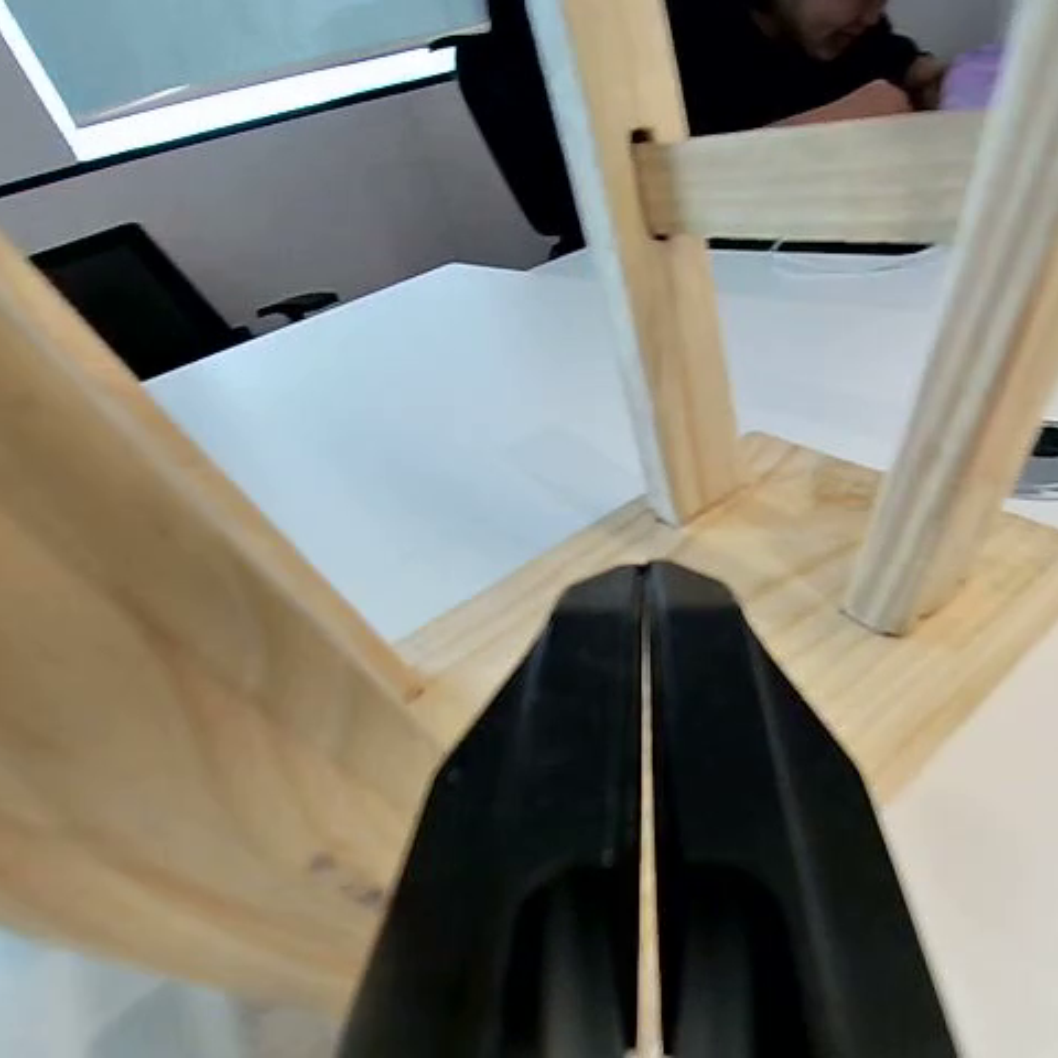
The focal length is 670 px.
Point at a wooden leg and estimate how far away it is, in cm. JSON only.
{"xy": [605, 54], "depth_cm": 18.3}
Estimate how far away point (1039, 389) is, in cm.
14.6
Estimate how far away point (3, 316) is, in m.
0.077
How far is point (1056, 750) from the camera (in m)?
0.171
